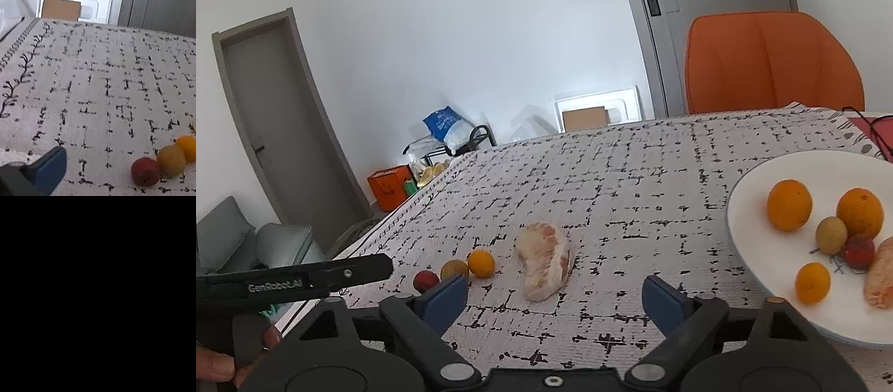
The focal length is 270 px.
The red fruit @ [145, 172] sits 20 centimetres from the camera.
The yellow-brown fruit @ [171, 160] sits 22 centimetres from the camera.
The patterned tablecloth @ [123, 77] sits 35 centimetres from the camera.
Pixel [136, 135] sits 26 centimetres from the camera.
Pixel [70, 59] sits 38 centimetres from the camera.
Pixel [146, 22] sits 174 centimetres from the camera.
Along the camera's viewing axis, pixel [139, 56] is 42 centimetres out.
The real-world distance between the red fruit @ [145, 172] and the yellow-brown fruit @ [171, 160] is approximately 3 centimetres.
